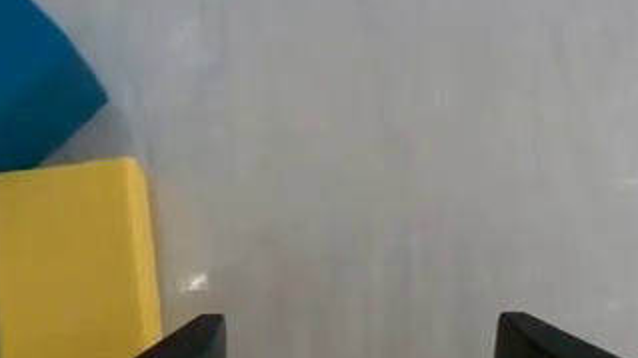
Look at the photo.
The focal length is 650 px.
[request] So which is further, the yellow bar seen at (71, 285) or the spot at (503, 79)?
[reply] the spot at (503, 79)
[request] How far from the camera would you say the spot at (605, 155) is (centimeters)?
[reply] 14.4 centimeters
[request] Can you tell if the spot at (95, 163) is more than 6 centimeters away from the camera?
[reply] yes
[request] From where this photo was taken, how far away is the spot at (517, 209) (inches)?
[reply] 5.5 inches
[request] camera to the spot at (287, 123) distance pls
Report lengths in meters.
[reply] 0.139 meters
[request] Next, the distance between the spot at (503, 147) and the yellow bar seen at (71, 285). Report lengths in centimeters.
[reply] 9.2 centimeters
